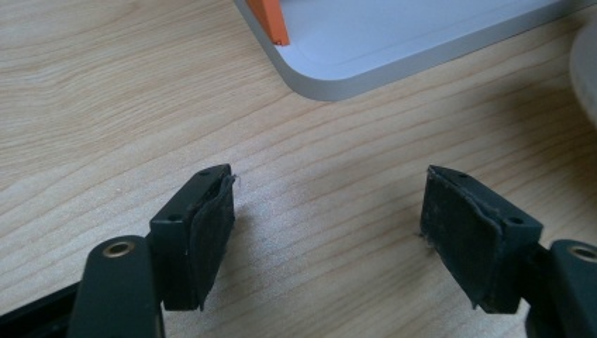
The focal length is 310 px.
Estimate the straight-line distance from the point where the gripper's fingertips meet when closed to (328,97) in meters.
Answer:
0.04

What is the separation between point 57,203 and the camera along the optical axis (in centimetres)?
11.1

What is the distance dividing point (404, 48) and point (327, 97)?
0.04m

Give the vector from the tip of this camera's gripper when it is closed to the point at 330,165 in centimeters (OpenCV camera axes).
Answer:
(0.3, -0.9, 0.5)

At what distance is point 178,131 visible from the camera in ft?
0.41

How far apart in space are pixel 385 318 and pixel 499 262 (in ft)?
0.14

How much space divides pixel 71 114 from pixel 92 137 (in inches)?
0.70

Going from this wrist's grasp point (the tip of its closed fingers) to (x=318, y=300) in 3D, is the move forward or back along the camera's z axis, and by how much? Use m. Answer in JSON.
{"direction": "back", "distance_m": 0.019}

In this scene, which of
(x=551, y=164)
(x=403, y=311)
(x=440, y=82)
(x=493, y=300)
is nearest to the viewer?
(x=493, y=300)

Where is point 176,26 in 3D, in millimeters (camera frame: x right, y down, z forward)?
(-64, -75, 160)

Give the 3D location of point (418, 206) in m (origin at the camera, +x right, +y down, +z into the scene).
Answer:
(0.043, 0.013, 0.110)

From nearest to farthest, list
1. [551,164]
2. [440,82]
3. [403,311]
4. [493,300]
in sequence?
[493,300], [403,311], [551,164], [440,82]

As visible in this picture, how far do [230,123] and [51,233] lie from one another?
0.244 ft

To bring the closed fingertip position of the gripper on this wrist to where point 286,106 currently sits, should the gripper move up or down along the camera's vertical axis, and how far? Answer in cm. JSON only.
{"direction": "up", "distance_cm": 3.5}

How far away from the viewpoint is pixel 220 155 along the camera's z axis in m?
0.12

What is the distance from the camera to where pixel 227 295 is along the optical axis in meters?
0.10

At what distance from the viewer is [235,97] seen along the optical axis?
0.14 m

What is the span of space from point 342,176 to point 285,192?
23mm

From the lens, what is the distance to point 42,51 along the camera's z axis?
15.1cm

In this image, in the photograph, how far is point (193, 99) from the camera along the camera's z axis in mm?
135

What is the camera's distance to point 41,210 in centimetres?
11.0

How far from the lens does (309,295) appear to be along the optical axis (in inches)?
3.76

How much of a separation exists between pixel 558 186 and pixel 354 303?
0.09m

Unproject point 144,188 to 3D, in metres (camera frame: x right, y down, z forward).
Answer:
(-0.058, 0.007, 0.114)

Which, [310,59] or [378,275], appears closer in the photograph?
[378,275]

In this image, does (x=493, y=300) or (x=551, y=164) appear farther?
(x=551, y=164)
